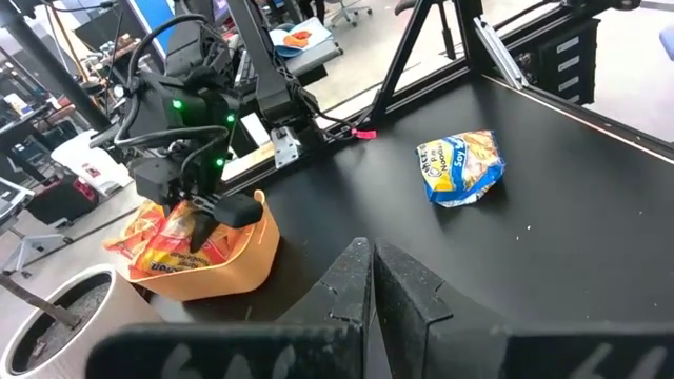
Does the camera see the spot at [403, 358] from a shorter distance than the spot at [14, 155]?
Answer:
yes
In terms of distance to the camera, which is greater: the spot at [86, 223] or the spot at [217, 137]?
Answer:
spot at [86, 223]
distance the spot at [14, 155] and the spot at [279, 88]
In inches, please. Leave out the unit.
Answer:
165.9
How much distance separates the camera from the spot at [279, 88]? In inches, please. Leave out the unit.
Answer:
23.3
Which of these is closer to the viewer: the spot at [567, 143] or the spot at [583, 101]?
Answer:
spot at [567, 143]
